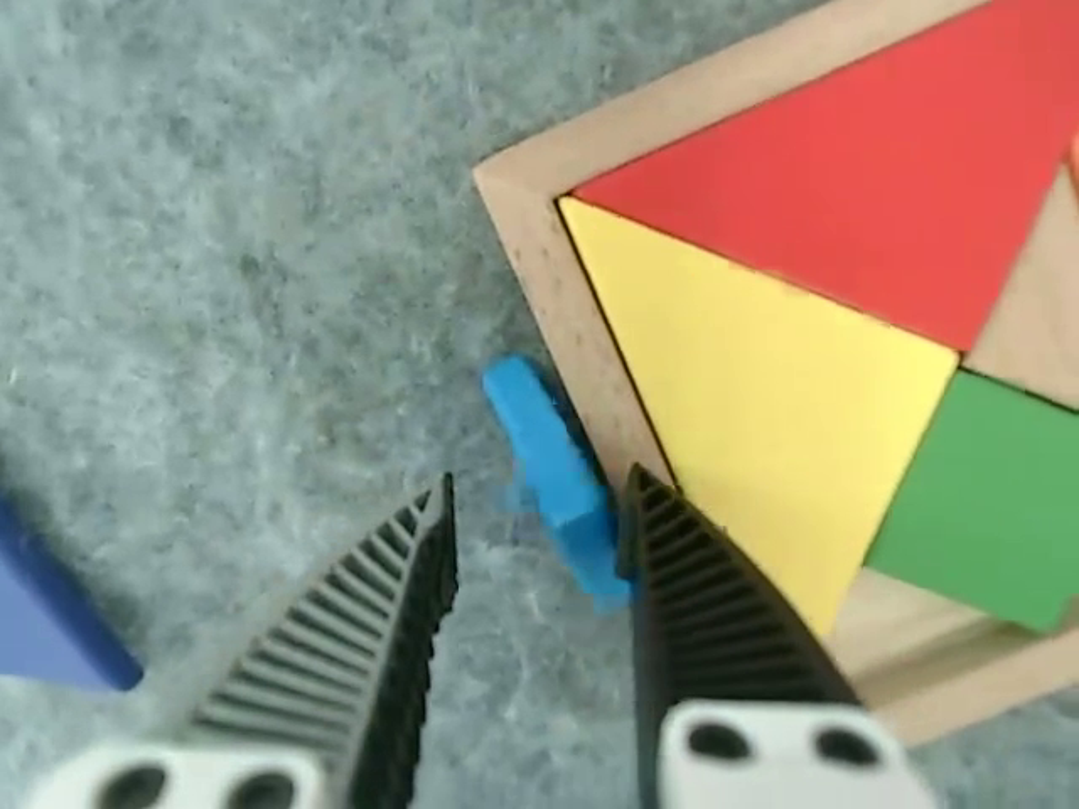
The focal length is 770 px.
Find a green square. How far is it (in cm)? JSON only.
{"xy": [980, 530], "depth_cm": 11.9}
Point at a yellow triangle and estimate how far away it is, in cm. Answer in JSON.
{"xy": [788, 403], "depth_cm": 11.4}
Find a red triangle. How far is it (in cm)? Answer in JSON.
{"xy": [885, 186], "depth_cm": 10.9}
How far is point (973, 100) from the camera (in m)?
0.107
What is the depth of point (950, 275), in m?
0.111
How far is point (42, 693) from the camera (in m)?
0.127
